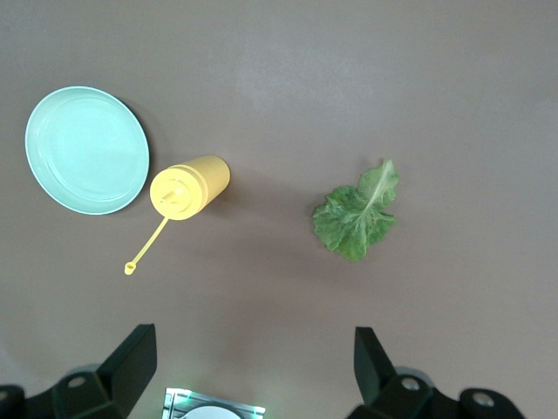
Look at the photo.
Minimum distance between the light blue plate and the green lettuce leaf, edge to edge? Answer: 27cm
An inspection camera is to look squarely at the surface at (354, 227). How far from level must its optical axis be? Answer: 85 degrees
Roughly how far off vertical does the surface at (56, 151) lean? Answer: 85 degrees
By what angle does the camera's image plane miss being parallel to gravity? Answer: 76 degrees
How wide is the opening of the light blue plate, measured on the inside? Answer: 19cm
